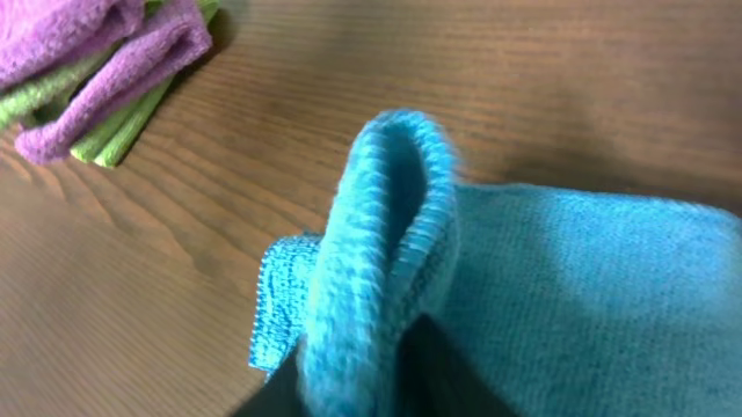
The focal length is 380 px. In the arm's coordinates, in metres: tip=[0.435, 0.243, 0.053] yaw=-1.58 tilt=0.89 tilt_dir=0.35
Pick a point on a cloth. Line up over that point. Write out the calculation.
Cloth: pixel (575, 284)
Where the gripper would land: (430, 350)
Gap right in the picture ≈ 0.051 m
Gap up in the picture ≈ 0.015 m
Picture right, in the arm's axes = (cos(yaw), sin(yaw)) = (cos(-1.58), sin(-1.58)) = (-0.009, -1.000)
Picture up, in the arm's axes = (-sin(yaw), cos(yaw)) = (1.000, -0.009)
Move = gap right × picture right + gap up × picture up = 0.051 × (-0.009, -1.000) + 0.015 × (1.000, -0.009) = (0.015, -0.051) m
Goal = tip + move = (0.435, 0.243) + (0.015, -0.051) = (0.450, 0.192) m
Distance to move = √(0.015² + (-0.051)²) = 0.053 m
Lined up before moving (within 0.02 m)? 0.053 ≥ 0.02, so no
